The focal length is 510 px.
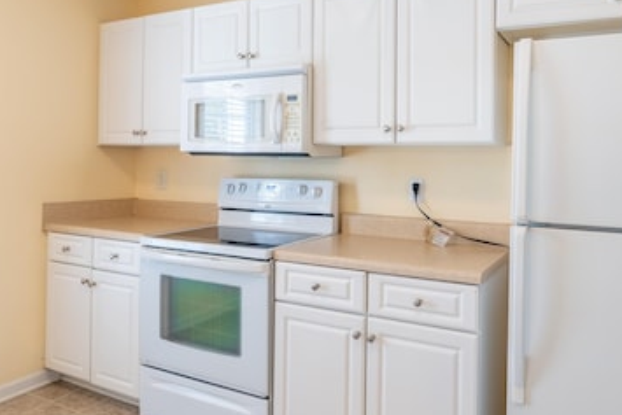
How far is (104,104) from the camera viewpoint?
325 centimetres

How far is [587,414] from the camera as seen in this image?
4.71ft

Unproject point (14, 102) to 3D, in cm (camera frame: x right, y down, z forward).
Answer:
(-160, -57, 287)

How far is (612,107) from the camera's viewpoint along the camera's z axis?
1.40 meters

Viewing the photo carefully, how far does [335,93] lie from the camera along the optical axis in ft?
7.83

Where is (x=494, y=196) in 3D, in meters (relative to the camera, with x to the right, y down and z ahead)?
(0.85, -0.05, 2.33)

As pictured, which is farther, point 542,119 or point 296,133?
point 296,133

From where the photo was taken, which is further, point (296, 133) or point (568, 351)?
point (296, 133)

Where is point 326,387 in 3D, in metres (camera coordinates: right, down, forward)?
(0.07, 0.72, 2.05)

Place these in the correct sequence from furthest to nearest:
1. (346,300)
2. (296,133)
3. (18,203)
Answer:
(18,203) > (296,133) > (346,300)

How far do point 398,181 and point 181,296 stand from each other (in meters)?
1.20

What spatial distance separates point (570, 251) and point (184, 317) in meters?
1.73

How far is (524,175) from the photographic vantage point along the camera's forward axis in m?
1.49

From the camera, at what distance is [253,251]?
85.0 inches

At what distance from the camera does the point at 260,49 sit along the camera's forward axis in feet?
8.48

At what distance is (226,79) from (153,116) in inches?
25.2

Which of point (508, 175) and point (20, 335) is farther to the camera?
point (20, 335)

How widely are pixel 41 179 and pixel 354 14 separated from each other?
201cm

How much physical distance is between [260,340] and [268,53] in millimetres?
1380

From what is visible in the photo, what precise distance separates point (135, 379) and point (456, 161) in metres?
1.94

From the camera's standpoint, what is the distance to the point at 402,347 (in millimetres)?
1885

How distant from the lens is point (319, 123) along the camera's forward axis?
2430mm

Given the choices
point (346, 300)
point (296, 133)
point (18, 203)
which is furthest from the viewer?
point (18, 203)
